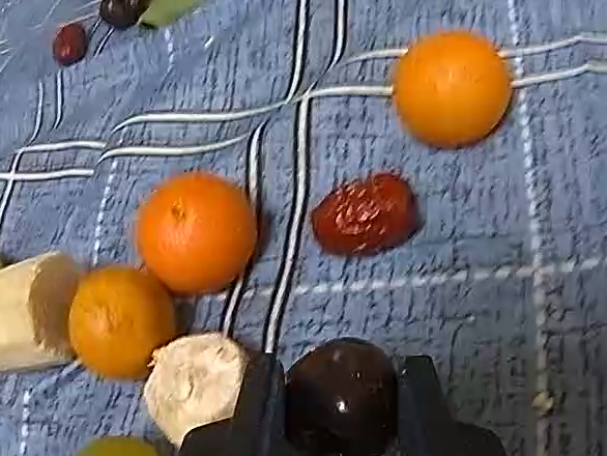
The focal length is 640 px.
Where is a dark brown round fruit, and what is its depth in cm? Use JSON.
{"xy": [342, 415], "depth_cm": 11.4}
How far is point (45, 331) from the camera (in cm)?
17.7
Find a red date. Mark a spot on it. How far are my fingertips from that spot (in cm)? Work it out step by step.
Where the fingertips would meet: pixel (337, 382), depth ≈ 12.9 cm
Red date: pixel (365, 212), depth ≈ 16.8 cm
Ahead = object depth - fingertip depth = 16.8 - 12.9 = 3.9 cm
Right of the fingertips ≈ 0.8 cm
Down from the fingertips ≈ -3.5 cm
Distance = sqrt(ahead^2 + right^2 + down^2) = sqrt(3.9^2 + 0.8^2 + (-3.5)^2) = 5.3 cm
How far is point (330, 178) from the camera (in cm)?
19.8
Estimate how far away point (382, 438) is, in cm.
11.6
